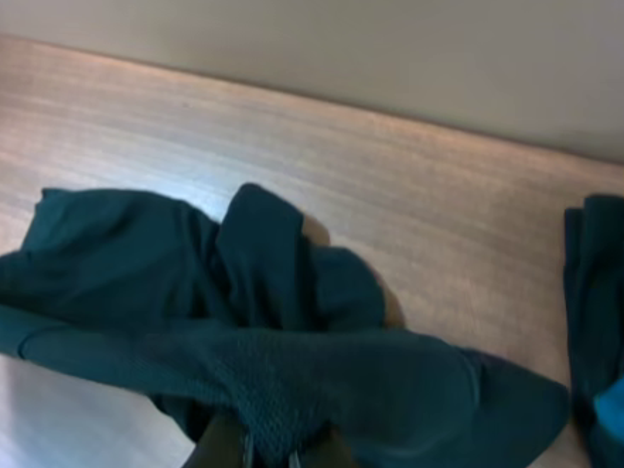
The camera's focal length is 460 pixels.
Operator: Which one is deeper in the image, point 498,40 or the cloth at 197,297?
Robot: the cloth at 197,297
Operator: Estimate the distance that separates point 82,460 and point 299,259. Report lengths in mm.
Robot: 281 millimetres
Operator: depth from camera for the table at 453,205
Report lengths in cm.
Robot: 42.5 centimetres
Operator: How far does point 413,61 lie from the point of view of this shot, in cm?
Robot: 38.5 centimetres
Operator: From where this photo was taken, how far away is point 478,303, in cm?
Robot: 39.0 centimetres
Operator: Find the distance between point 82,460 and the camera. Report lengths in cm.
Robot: 42.2 centimetres
